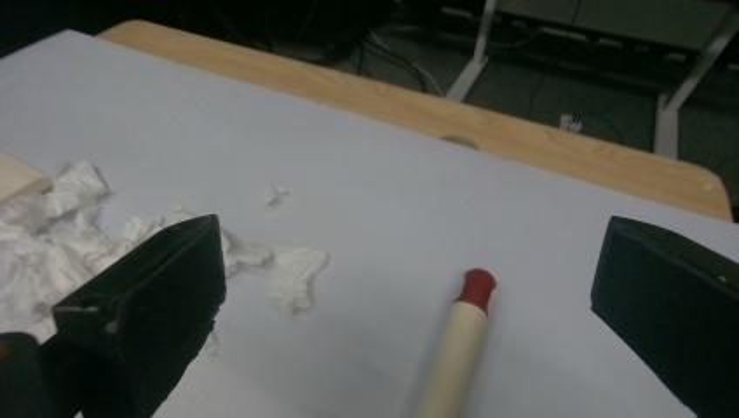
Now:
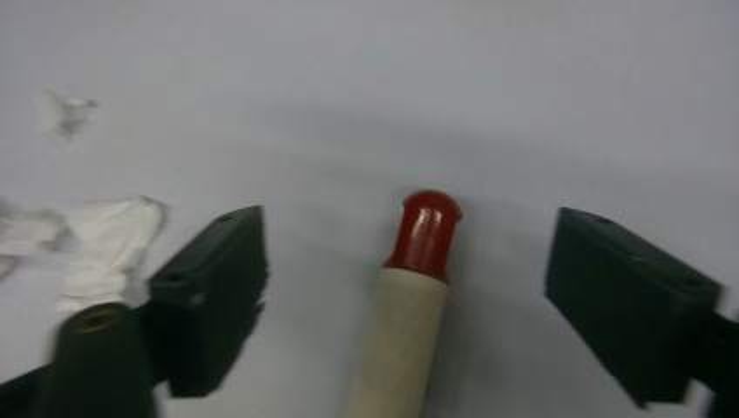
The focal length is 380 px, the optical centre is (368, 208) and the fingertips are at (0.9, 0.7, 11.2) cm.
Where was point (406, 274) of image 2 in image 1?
[467, 304]
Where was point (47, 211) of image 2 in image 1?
[259, 244]
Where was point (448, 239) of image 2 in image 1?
[488, 296]
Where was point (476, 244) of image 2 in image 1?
[501, 309]
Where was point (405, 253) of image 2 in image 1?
[467, 295]
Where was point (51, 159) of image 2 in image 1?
[264, 217]
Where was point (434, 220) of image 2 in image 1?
[482, 283]
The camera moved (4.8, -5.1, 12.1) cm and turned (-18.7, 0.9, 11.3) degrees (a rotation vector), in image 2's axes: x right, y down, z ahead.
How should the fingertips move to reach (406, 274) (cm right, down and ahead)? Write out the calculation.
In image 1: (467, 304)
Lens distortion: small
With the camera's turn undone = (467, 304) rotated by (18.7, -0.9, -11.3) degrees = (463, 159)
Shift in y = 159 - 274 = -115 px
Pixels from centre = 159 - 208 = -49 px
Depth = (focal length · move down - pixels from centre · move ahead) / shift = (380 · (-5.1) - (-49) · 12.1) / (-115) = (-1938 - (-592.9)) / (-115) = -1345.1 / (-115) = 11.7 cm
Right of the camera = (x - centre x) · depth / focal length = (406 - 368) · 11.7 / 380 = 1.2 cm
Down from the camera = (y - centre y) · depth / focal length = (274 - 208) · 11.7 / 380 = 2.0 cm
From the fingertips = (right, down, depth) - fingertips = (1.2, 2.0, 11.7) - (0.9, 0.7, 11.2) = (0.3, 1.3, 0.5) cm
Would the fingertips close on that exact spot? maybe
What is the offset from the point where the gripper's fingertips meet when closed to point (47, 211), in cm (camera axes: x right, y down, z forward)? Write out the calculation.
In image 1: (259, 244)
Lens distortion: small
With the camera's turn undone = (259, 244) rotated by (18.7, -0.9, -11.3) degrees = (248, 141)
Shift in x = 248 - 47 = 201 px
Pixels from centre = 248 - 368 = -120 px
Depth = (focal length · move right - pixels from centre · move ahead) / shift = (380 · 4.8 - (-120) · 12.1) / 201 = (1824 - (-1452)) / 201 = 3276 / 201 = 16.3 cm
Right of the camera = (x - centre x) · depth / focal length = (47 - 368) · 16.3 / 380 = -13.8 cm
Down from the camera = (y - centre y) · depth / focal length = (211 - 208) · 16.3 / 380 = 0.1 cm
From the fingertips = (right, down, depth) - fingertips = (-13.8, 0.1, 16.3) - (0.9, 0.7, 11.2) = (-14.7, -0.6, 5.1) cm
Would the fingertips close on that exact spot? no
